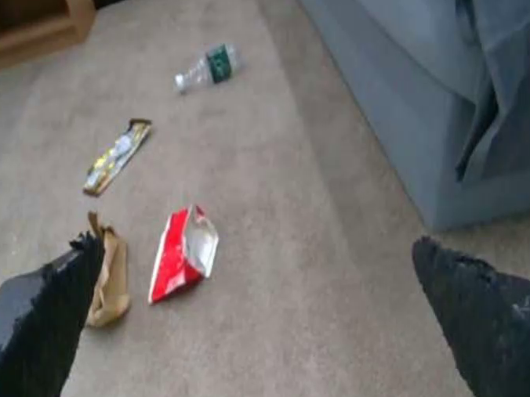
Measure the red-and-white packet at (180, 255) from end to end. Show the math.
True span ≈ 9.7 cm
Opposite edges: (157, 250), (213, 264)
Apparent span = √((213 - 157)² + (264 - 250)²) = 58 px
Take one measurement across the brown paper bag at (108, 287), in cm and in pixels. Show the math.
True span ≈ 15.0 cm
Opposite edges: (108, 323), (109, 227)
Apparent span = √((109 - 108)² + (323 - 227)²) = 96 px
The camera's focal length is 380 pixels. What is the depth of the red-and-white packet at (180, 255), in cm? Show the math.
Depth = focal length × true span / apparent span = 380 × 9.7 / 58 = 63.6 cm
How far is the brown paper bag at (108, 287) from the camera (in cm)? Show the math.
Depth = focal length × true span / apparent span = 380 × 15.0 / 96 = 59.4 cm
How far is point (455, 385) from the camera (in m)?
0.431
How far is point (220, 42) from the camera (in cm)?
117.4
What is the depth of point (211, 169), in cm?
78.2
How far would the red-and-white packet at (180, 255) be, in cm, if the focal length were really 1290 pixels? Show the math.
Depth = focal length × true span / apparent span = 1290 × 9.7 / 58 = 215.7 cm
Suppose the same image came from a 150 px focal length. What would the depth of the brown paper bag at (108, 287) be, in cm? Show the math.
Depth = focal length × true span / apparent span = 150 × 15.0 / 96 = 23.4 cm
